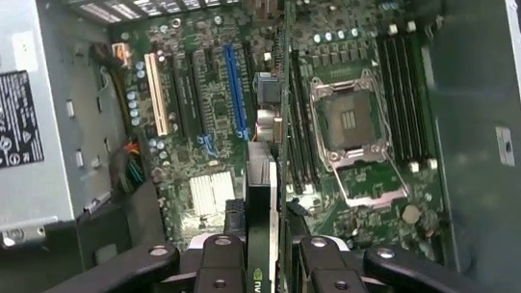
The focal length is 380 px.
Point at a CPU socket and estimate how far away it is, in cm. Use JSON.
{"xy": [346, 108], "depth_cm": 40.9}
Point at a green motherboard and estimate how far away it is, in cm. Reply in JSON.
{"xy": [356, 80], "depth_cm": 40.7}
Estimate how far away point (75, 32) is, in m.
0.318
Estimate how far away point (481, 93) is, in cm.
32.0
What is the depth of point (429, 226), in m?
0.416
